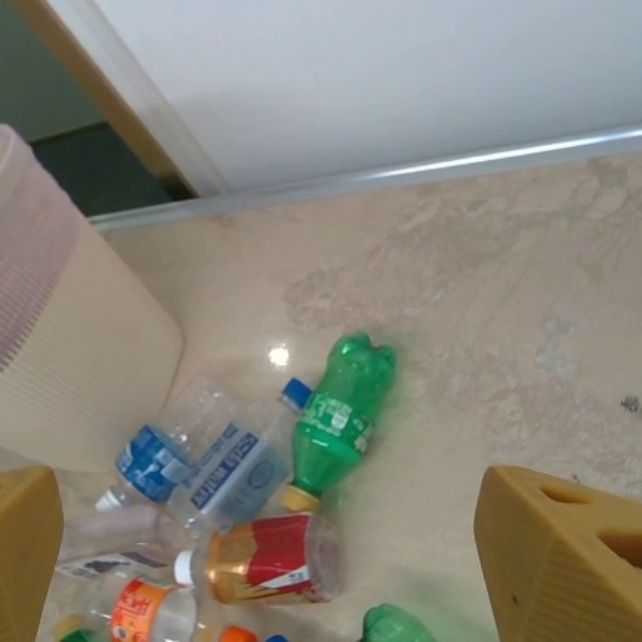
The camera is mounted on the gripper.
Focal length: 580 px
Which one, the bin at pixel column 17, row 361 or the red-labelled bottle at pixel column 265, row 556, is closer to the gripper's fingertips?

red-labelled bottle

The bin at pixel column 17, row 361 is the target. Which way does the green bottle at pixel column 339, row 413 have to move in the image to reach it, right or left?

left

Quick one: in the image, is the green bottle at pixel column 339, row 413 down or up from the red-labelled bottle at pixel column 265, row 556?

up

